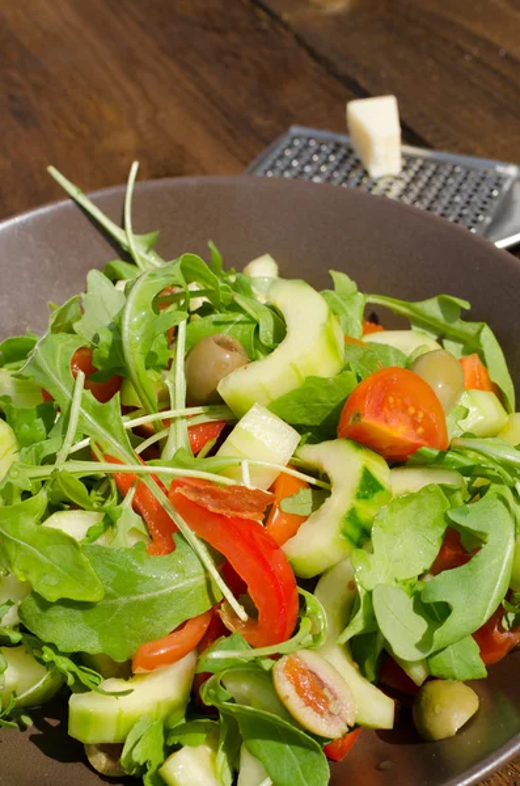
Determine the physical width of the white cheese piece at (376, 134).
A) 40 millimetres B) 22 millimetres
B)
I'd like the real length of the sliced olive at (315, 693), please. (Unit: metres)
0.024 metres.
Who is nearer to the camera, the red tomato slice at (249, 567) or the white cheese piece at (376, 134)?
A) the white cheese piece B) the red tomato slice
B)
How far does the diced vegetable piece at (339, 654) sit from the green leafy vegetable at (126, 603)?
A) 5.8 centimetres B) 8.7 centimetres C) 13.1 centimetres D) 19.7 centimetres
A)
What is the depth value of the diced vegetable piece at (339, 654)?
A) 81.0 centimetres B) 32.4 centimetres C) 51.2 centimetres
B)
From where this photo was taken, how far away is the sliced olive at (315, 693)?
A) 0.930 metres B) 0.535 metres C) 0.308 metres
C)
